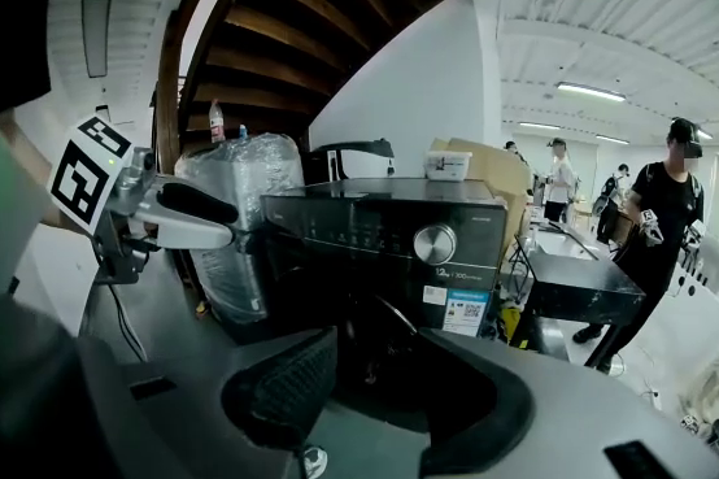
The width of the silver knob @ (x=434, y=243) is 6.4 centimetres.
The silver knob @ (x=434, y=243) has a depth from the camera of 28.6 centimetres.
